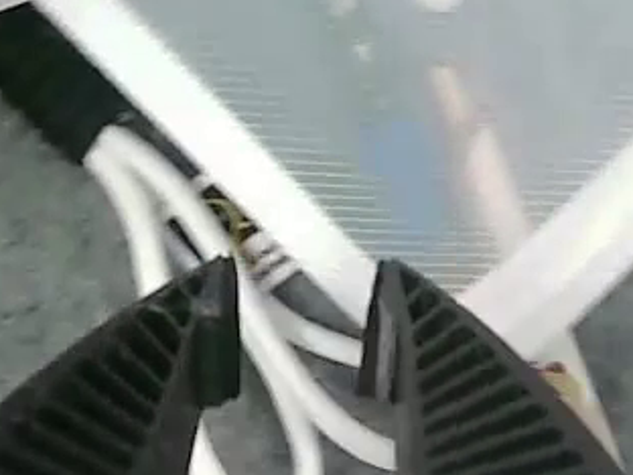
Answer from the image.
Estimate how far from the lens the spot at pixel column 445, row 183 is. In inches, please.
7.9 in.
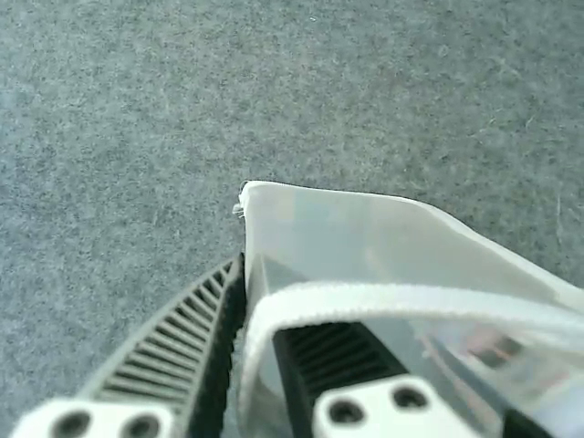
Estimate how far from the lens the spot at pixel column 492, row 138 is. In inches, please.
11.9 in.
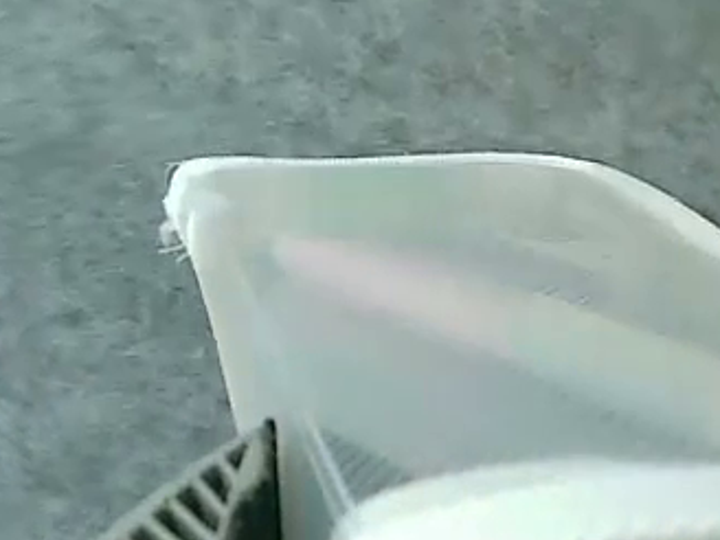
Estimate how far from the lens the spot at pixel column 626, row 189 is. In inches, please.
10.9 in.
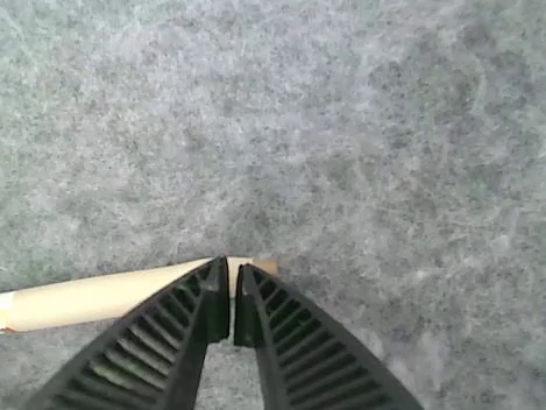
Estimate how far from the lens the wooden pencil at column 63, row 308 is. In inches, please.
5.5 in.
